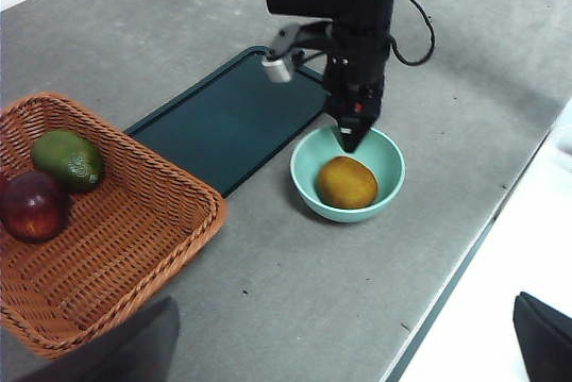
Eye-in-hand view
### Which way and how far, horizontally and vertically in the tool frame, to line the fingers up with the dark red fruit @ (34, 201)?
Left 29.3 centimetres; down 9.6 centimetres.

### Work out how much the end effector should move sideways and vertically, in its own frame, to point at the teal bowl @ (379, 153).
Right 3.3 centimetres; down 7.9 centimetres.

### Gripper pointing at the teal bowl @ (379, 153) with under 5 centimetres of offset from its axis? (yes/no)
No.

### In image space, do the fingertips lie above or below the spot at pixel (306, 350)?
Above.

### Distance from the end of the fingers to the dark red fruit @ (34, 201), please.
44.1 centimetres.

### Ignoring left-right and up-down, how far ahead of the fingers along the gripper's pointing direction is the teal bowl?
41.9 centimetres.

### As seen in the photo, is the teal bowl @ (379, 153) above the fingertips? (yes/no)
Yes.

